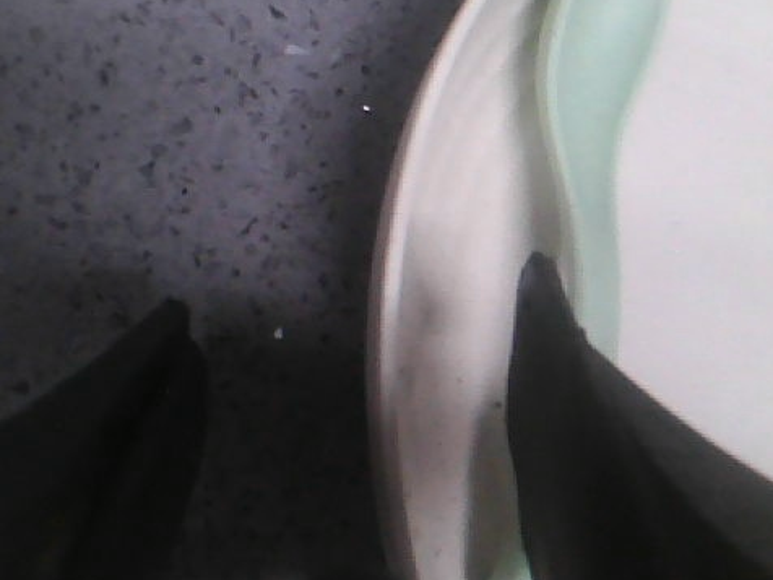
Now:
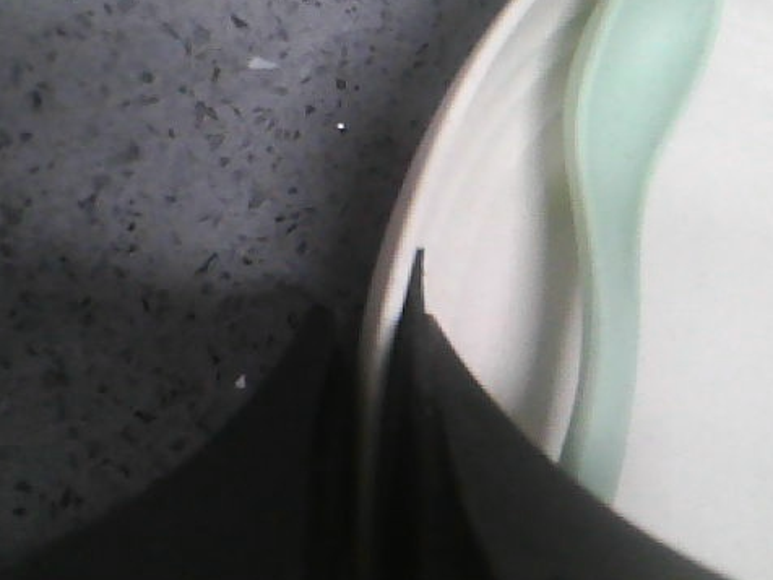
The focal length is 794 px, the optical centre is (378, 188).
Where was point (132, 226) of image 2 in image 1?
[185, 190]
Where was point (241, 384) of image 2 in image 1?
[278, 334]
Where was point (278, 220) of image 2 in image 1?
[311, 189]
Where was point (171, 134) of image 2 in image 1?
[218, 110]
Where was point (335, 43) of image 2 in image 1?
[361, 33]
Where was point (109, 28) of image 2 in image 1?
[165, 16]
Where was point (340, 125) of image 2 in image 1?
[365, 107]
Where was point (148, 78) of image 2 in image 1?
[198, 61]
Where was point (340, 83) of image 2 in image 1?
[365, 69]
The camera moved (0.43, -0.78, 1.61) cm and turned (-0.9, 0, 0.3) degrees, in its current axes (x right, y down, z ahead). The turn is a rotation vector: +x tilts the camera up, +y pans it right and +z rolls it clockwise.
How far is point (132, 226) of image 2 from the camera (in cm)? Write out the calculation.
In image 1: (185, 190)
Lens distortion: small
With the camera's turn undone = (185, 190) rotated by (0.9, 0, -0.3) degrees = (185, 179)
Shift in x = 185 - 132 = 53 px
Pixels from centre = 185 - 378 = -193 px
Depth = (focal length * move right - pixels from centre * move ahead) / shift = (794 * 0.43 - (-193) * 1.61) / 53 = (341.42 - (-310.73)) / 53 = 652.15 / 53 = 12.3 cm
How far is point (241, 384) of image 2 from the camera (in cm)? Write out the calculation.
In image 1: (278, 334)
Lens distortion: small
With the camera's turn undone = (278, 334) rotated by (0.9, 0, -0.3) degrees = (279, 322)
Shift in y = 322 - 384 = -62 px
Pixels from centre = 322 - 188 = 134 px
Depth = (focal length * move down - pixels from centre * move ahead) / shift = (794 * (-0.78) - 134 * 1.61) / (-62) = (-619.32 - 215.74) / (-62) = -835.06 / (-62) = 13.5 cm
